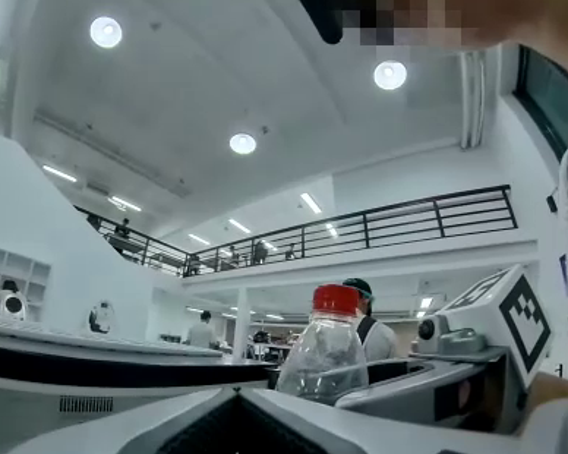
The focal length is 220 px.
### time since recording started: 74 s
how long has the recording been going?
74 seconds

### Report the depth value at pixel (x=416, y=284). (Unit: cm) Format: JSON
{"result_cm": 391}

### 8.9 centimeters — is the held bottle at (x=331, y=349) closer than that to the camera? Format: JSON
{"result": false}

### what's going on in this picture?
a low, wide-angle view of a big white indoor space with an upper walkway, with a red-capped clear bottle up close and a few people in the background.

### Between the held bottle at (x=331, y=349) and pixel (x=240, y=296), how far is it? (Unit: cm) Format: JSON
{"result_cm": 502}

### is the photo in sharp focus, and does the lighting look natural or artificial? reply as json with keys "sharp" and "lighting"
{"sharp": false, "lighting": "artificial"}

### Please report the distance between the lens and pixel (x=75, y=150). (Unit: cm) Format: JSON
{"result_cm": 460}

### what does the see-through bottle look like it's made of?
it looks like clear plastic.

